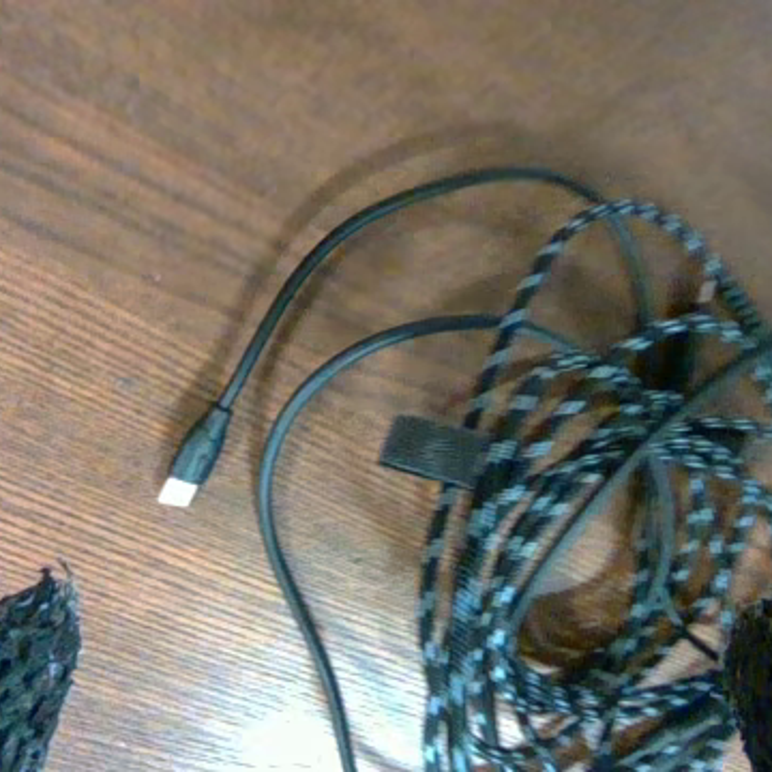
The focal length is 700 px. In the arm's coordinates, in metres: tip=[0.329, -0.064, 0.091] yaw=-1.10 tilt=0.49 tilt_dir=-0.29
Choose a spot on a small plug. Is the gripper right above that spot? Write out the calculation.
Small plug: at (202, 447)
Going straight down, the gripper lands at: (282, 473)
Error right in the picture ≈ -0.021 m
Error up in the picture ≈ 0.010 m
Picture right, in the arm's axes = (cos(yaw), sin(yaw)) = (cos(-1.10), sin(-1.10)) = (0.454, -0.891)
Picture up, in the arm's axes = (-sin(yaw), cos(yaw)) = (0.891, 0.454)
Move = error right × picture right + error up × picture up = -0.021 × (0.454, -0.891) + 0.010 × (0.891, 0.454) = (-0.001, 0.023) m
New position = tip + move = (0.329, -0.064) + (-0.001, 0.023) = (0.328, -0.041) m
Distance to move = √((-0.001)² + 0.023²) = 0.023 m
Lined up (within 0.02 m)? 0.023 ≥ 0.02, so no
